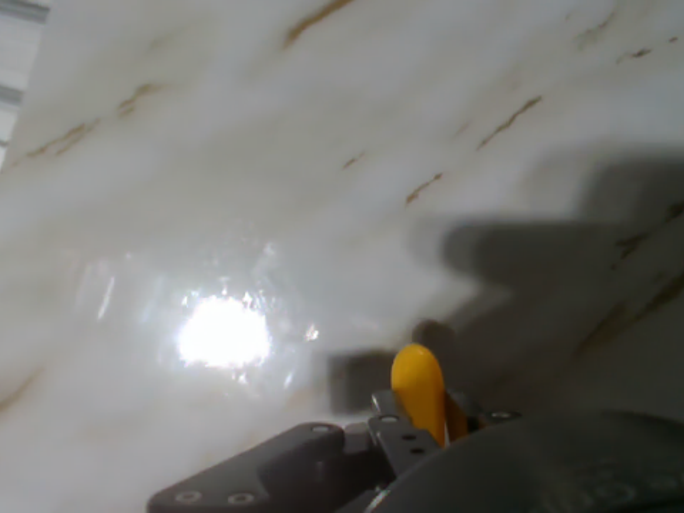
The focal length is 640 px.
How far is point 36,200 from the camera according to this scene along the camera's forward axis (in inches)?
12.13

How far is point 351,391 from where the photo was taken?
12.10 inches

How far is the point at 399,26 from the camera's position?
0.32 m

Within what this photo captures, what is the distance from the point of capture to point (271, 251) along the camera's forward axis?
1.017 feet

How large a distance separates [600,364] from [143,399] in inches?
8.57

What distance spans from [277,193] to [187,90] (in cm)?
6.7

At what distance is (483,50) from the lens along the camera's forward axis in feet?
1.04

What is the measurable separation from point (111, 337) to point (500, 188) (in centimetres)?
20.1

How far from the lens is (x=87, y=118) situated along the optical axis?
31.1 cm

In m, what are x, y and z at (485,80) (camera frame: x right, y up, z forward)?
(0.069, 0.085, 0.318)

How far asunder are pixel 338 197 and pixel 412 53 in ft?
0.26

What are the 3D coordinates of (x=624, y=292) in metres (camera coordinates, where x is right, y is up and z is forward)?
(0.134, -0.017, 0.313)

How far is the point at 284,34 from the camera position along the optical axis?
316mm

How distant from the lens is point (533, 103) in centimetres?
31.8

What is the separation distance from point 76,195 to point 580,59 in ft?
0.83

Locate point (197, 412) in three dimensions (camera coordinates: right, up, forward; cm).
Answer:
(-6.9, -7.5, 30.5)

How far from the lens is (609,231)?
0.32 m

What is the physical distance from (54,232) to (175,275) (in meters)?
0.06
